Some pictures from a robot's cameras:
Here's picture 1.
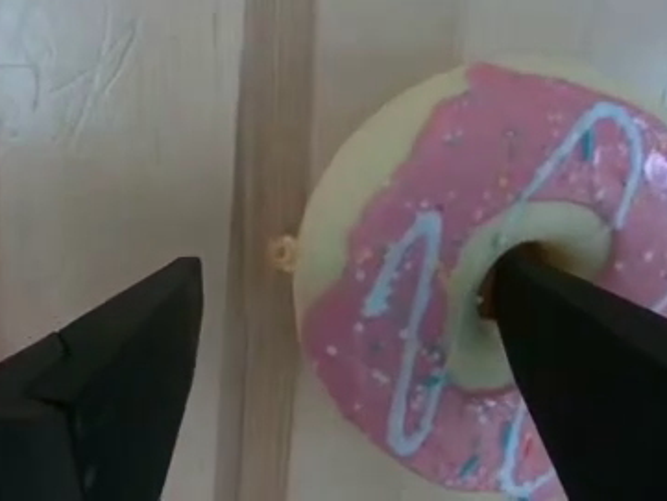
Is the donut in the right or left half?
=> right
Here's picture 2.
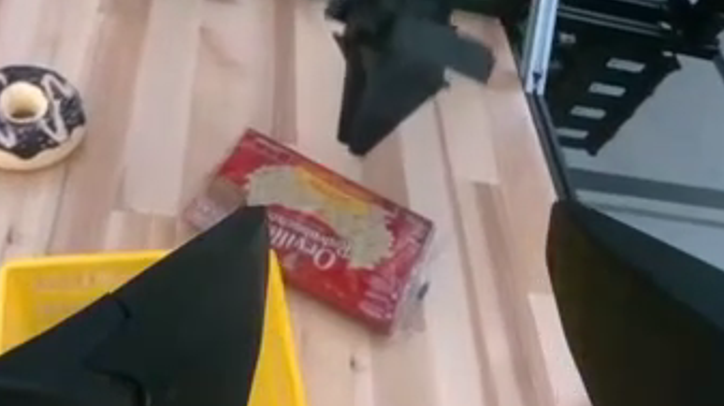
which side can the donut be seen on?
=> left
